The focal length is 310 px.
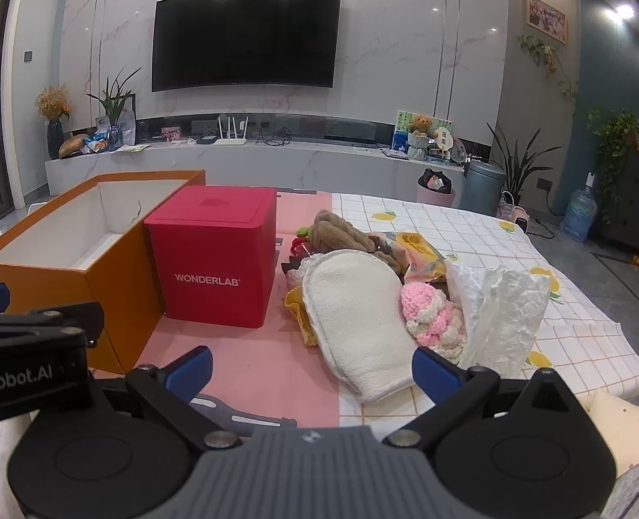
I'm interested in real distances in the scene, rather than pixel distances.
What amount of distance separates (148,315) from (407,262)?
29.8 cm

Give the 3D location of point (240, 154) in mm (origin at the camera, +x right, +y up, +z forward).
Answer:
(-465, 627, 1746)

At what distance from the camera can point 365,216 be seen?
0.617 metres

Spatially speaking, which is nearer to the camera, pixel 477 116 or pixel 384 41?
pixel 384 41

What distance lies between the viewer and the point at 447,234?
58.5cm

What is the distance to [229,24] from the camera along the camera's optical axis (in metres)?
1.457

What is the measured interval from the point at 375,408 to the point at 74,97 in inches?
110.82

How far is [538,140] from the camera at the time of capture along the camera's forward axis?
1859 millimetres

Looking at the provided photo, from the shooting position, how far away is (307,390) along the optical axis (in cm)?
26.3

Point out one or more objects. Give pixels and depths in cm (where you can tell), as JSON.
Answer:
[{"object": "lemon-print cloth", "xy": [464, 226], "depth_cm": 63.2}, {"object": "yellow cloth", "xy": [295, 304]}, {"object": "brown plush", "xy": [339, 235], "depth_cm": 35.8}, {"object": "pink knit", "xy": [431, 319], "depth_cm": 28.2}, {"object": "white mitt", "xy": [355, 314], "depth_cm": 28.6}]

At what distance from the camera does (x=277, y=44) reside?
5.057ft

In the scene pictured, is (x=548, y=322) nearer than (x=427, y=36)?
Yes

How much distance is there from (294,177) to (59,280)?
1.697 meters

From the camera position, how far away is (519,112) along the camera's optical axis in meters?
1.769

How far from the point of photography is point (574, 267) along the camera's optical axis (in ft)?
5.007

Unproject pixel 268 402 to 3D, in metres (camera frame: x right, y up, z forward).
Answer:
(-0.043, -0.122, 0.246)

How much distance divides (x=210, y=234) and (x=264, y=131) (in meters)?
1.864

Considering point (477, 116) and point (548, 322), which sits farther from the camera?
point (477, 116)
